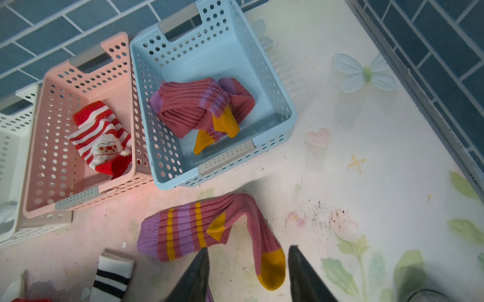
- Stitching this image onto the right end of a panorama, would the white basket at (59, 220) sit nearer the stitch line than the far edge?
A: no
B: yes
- B
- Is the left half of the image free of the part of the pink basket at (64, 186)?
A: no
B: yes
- A
